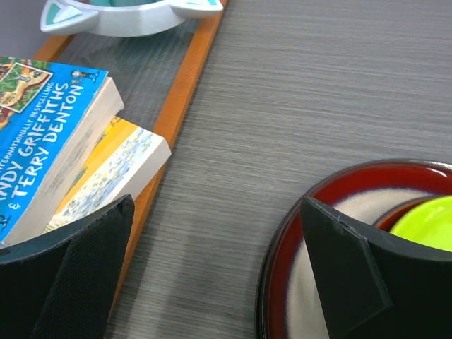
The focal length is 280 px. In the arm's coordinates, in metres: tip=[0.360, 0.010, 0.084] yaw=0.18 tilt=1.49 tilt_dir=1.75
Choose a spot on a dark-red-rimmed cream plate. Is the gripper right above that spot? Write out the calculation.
Dark-red-rimmed cream plate: pixel (364, 191)
Where the gripper would land: (226, 247)
Offset right in the picture ≈ 0.095 m
Offset up in the picture ≈ 0.022 m
Picture right, in the arm's axes = (cos(yaw), sin(yaw)) = (cos(0.18), sin(0.18)) = (0.984, 0.179)
Picture up, in the arm's axes = (-sin(yaw), cos(yaw)) = (-0.179, 0.984)
Move = offset right * picture right + offset up * picture up = 0.095 * (0.984, 0.179) + 0.022 * (-0.179, 0.984) = (0.090, 0.039) m
Target = tip + move = (0.360, 0.010) + (0.090, 0.039) = (0.450, 0.049) m
Distance to move = sqrt(0.090^2 + 0.039^2) = 0.098 m
Lined up (within 0.02 m)? 0.098 >= 0.02, so no
